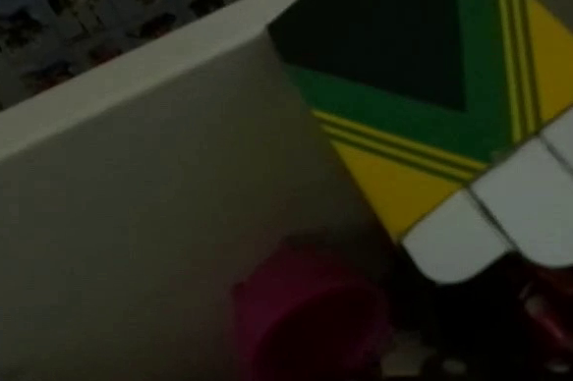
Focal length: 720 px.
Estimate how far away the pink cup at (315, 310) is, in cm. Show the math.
True size ~ 5.6 cm
Edge pixels: (232, 340), (381, 288)
Apparent size = sqrt((381 - 232)**2 + (340 - 288)**2) = 158 px
Depth = focal length * true size / apparent size = 720 * 5.6 / 158 = 25.5 cm
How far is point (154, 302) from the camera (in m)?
0.250
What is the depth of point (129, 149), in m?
0.205
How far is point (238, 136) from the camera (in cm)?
22.0
